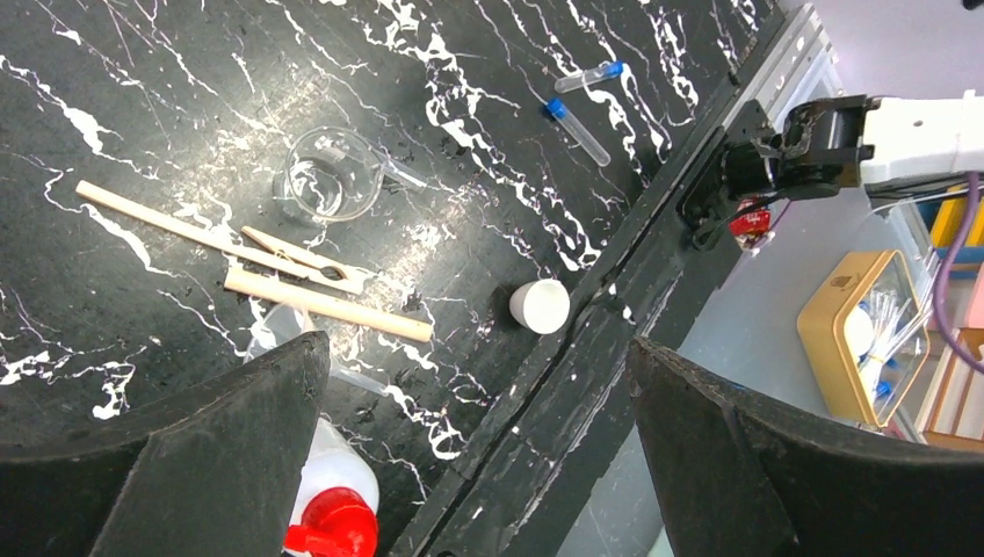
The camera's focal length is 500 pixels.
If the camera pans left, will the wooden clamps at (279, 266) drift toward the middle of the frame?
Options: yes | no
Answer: yes
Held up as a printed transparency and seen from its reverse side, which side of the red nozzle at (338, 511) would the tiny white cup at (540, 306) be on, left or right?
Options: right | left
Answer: left
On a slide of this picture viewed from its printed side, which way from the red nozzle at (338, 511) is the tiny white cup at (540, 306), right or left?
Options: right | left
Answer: right
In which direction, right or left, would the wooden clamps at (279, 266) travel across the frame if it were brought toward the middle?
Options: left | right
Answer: right
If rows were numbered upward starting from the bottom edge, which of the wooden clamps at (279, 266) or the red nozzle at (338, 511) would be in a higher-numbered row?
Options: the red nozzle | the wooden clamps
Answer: the wooden clamps
